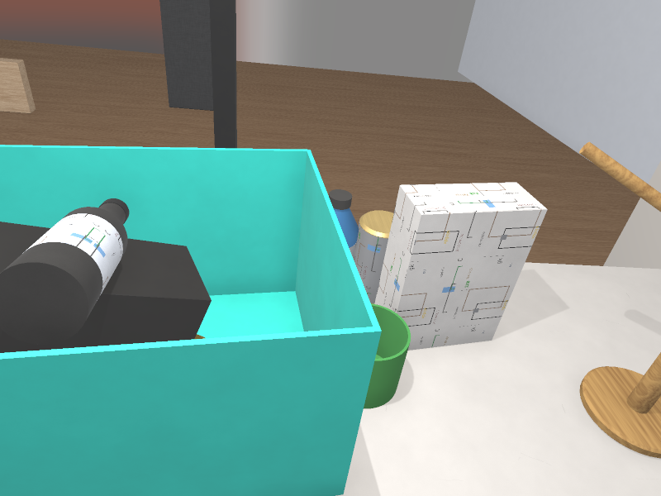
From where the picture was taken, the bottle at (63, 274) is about 12.3 inches away.
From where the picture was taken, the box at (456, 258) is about 21.4 inches away.
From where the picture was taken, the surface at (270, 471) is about 16.1 inches away.
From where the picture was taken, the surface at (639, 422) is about 21.7 inches away.
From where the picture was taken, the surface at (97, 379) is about 12.1 inches away.
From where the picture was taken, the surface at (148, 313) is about 18.4 inches away.
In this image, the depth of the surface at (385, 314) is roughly 22.3 inches.
